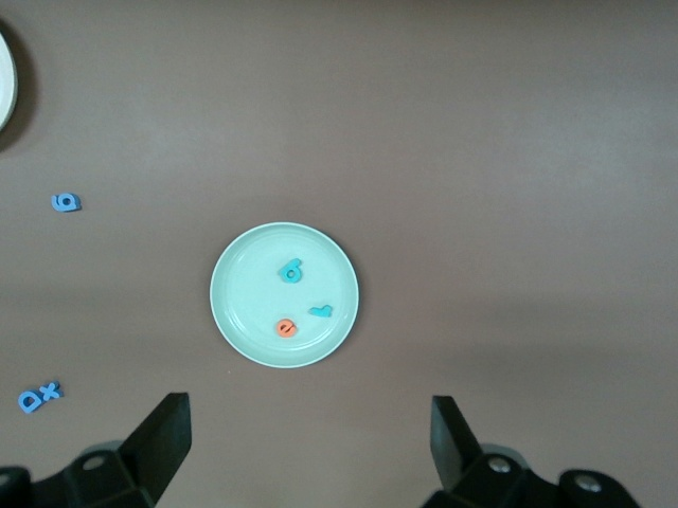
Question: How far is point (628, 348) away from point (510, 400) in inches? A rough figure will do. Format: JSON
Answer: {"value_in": 7}

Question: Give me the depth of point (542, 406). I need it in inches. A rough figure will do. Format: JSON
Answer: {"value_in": 23}

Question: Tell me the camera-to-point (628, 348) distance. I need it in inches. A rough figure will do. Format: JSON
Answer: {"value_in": 22}

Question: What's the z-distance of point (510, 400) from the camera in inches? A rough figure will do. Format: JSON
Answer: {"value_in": 23}

